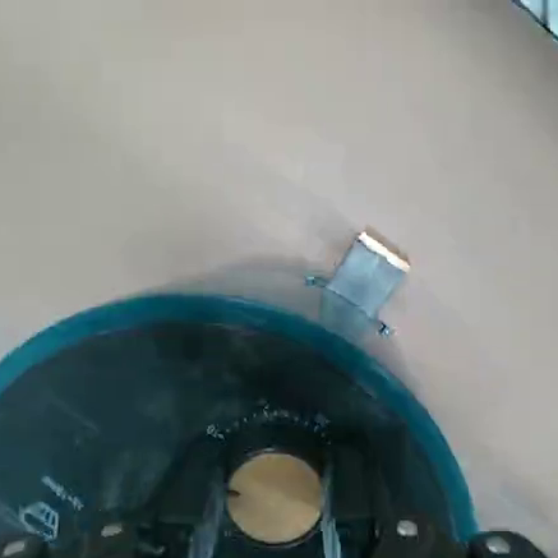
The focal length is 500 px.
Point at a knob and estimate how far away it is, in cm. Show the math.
Pixel: (273, 496)
Opposite edges: (262, 542), (287, 453)
Apparent span = √((287 - 262)² + (542 - 453)²) = 92 px
Real span ≈ 3.0 cm
Distance = focal length · real span / apparent span = 500 · 3.0 / 92 = 16.3 cm
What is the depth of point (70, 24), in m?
0.413
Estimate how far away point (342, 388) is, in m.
0.169
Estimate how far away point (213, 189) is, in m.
0.424
